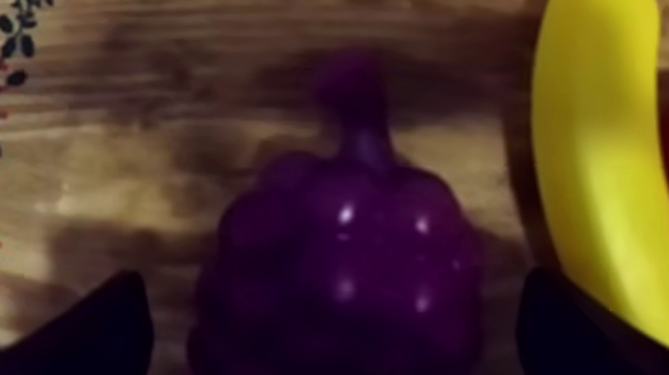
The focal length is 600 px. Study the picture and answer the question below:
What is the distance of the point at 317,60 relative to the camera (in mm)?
159

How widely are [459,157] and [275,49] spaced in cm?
5.8

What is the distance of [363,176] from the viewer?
0.388 ft

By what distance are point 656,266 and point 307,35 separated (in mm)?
108

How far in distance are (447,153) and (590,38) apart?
0.05m

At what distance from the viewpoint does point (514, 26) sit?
0.511 ft

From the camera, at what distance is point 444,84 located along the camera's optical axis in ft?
0.52

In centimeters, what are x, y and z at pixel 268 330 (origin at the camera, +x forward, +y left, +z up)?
(11.7, 1.3, -2.9)

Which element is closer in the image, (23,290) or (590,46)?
(590,46)

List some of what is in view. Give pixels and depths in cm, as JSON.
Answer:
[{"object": "banana", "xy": [598, 131], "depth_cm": 12.4}, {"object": "wooden board", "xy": [134, 70], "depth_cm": 16.0}]

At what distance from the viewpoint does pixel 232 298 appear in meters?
0.12

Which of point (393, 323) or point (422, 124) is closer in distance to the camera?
point (393, 323)

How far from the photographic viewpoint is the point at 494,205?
15.8 centimetres

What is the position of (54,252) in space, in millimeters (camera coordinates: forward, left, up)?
(163, 84, -20)

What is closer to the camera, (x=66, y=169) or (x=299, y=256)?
(x=299, y=256)

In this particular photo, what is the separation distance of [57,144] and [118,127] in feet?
0.07

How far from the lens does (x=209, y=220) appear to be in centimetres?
16.4

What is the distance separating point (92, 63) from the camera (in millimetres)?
159
